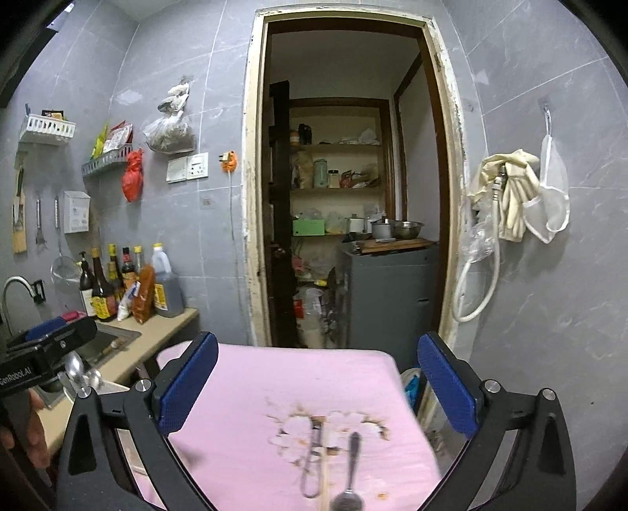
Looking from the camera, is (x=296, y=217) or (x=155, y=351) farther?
(x=296, y=217)

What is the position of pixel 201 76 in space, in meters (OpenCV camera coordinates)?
(-0.429, -0.704, 0.620)

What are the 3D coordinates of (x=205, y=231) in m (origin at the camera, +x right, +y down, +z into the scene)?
(-0.368, -0.113, 0.744)

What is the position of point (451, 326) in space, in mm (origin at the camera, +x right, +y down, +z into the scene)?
(513, 229, 784)

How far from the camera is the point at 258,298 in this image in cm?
80.1

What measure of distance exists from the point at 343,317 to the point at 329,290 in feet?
1.616

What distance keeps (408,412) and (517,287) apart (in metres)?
0.536

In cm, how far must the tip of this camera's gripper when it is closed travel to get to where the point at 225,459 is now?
30.5

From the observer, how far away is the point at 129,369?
0.410 m

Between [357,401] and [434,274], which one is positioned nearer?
[357,401]

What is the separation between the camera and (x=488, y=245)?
1.869 ft

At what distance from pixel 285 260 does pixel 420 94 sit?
1.410 metres

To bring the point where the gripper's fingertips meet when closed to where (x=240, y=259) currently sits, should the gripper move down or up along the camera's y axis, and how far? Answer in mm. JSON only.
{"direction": "up", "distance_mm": 56}

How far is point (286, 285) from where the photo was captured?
1.619 metres

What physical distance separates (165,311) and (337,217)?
1.601 metres

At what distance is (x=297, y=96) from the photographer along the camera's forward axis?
171.7 cm

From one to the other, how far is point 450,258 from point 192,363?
34.80 inches

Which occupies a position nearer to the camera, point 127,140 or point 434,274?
point 127,140

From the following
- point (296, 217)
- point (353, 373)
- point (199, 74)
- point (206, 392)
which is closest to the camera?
point (206, 392)

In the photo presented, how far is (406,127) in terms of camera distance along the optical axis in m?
1.496

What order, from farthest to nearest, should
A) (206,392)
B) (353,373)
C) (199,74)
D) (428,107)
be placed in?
(428,107), (199,74), (353,373), (206,392)

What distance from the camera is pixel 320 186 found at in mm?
1930

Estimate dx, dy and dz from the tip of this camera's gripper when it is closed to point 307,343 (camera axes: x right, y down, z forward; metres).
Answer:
(-0.062, 0.552, 1.627)

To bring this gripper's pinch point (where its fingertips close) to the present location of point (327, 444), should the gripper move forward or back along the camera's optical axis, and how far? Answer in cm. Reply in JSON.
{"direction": "forward", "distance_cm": 16.2}

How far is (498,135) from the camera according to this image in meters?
0.545

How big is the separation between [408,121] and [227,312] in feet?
5.573

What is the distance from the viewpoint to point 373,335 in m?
1.196
